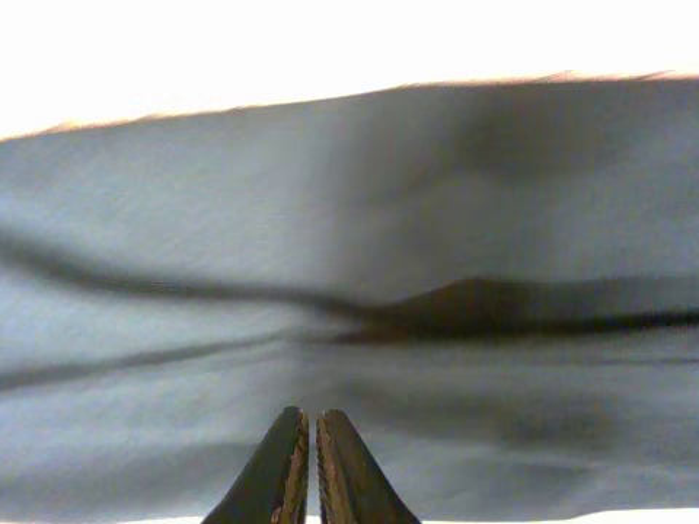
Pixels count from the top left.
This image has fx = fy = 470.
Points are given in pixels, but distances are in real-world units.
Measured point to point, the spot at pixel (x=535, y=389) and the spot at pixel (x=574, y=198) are 62 millimeters apart.
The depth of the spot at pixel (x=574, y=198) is 137 millimeters.
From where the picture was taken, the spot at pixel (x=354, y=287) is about 154 millimeters away.
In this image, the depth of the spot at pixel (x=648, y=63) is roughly 125 millimeters.
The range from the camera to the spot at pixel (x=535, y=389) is 157 millimeters.
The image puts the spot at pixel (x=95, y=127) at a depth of 148 millimeters.
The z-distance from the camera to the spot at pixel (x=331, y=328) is 159 millimeters.
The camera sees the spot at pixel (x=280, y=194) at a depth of 147 millimeters.
